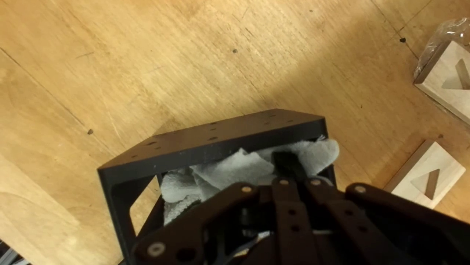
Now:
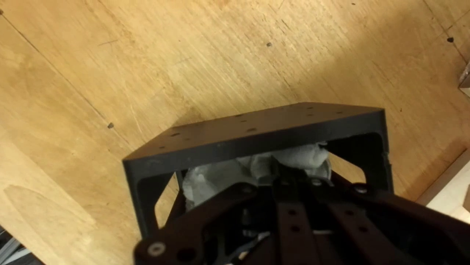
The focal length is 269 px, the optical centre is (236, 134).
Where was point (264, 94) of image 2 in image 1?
[233, 97]
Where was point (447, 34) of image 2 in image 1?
[399, 35]
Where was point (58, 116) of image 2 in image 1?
[41, 125]
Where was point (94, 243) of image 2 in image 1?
[79, 243]
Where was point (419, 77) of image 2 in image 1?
[376, 76]
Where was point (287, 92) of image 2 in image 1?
[254, 94]
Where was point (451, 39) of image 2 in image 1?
[404, 40]
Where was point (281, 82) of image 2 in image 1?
[248, 85]
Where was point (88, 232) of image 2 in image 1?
[73, 233]
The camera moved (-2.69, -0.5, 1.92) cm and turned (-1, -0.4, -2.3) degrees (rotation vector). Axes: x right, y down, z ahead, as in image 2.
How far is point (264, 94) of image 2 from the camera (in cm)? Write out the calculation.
Same point in image 1: (233, 97)
Lens distortion: small
With the camera's turn undone = (233, 97) rotated by (1, 0.4, 2.3) degrees = (236, 92)
Parallax in x = 236 − 264 = -28 px
Pixels from centre = 236 − 236 = 0 px
Depth = (focal length × move right − pixels from centre × move ahead) / parallax = (269 × (-2.69) − 0 × 1.92) / (-28) = (-723.61 − 0) / (-28) = -723.61 / (-28) = 25.8 cm
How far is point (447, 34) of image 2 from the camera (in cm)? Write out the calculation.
Same point in image 1: (399, 35)
Lens distortion: small
With the camera's turn undone = (399, 35) rotated by (1, 0.4, 2.3) degrees = (407, 36)
Parallax in x = 407 − 447 = -40 px
Pixels from centre = 407 − 236 = 171 px
Depth = (focal length × move right − pixels from centre × move ahead) / parallax = (269 × (-2.69) − 171 × 1.92) / (-40) = (-723.61 − 328.32) / (-40) = -1051.93 / (-40) = 26.3 cm
